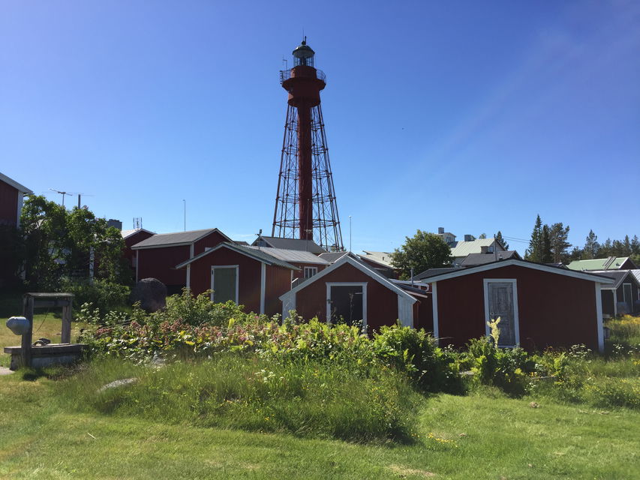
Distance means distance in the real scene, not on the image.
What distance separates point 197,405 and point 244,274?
1354 cm

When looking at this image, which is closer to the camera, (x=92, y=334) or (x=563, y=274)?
(x=92, y=334)

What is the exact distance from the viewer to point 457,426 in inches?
261

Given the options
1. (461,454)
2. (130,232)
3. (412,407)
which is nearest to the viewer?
(461,454)

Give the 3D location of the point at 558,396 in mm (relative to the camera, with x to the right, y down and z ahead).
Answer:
(4372, 2867, 8414)

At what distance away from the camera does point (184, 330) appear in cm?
961

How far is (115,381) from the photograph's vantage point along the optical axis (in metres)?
7.37

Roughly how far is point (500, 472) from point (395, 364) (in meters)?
3.85

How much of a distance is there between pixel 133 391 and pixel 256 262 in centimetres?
1275

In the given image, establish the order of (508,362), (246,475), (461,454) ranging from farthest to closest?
(508,362) > (461,454) > (246,475)

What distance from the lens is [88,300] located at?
18953mm

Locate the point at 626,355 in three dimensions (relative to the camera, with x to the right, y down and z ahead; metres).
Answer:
(8.44, 3.17, 12.62)

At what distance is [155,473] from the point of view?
435cm

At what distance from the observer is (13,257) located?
68.0 feet

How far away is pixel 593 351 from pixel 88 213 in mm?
22438

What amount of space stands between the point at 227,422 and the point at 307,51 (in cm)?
4325

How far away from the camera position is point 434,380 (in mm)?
9109

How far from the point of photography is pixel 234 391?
675 cm

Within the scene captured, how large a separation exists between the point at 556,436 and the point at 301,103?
128ft

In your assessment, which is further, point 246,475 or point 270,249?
point 270,249

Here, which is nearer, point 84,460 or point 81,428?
point 84,460

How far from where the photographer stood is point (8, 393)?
7.21 metres

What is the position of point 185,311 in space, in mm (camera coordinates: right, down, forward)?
(-3451, 1841, 11797)
